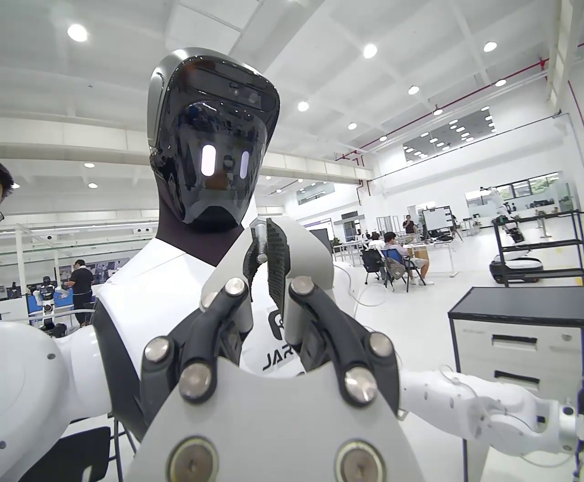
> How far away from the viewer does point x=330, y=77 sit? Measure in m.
4.348 meters
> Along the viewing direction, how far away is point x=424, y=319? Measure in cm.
297.5 centimeters
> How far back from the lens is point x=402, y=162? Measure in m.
6.749 meters
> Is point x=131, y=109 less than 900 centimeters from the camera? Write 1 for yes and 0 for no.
1
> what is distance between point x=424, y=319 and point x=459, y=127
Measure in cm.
571.2 centimeters
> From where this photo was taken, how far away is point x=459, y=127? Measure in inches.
226.0 inches
